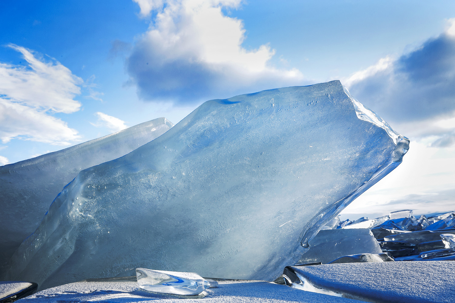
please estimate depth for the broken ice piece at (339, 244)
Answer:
1.89m
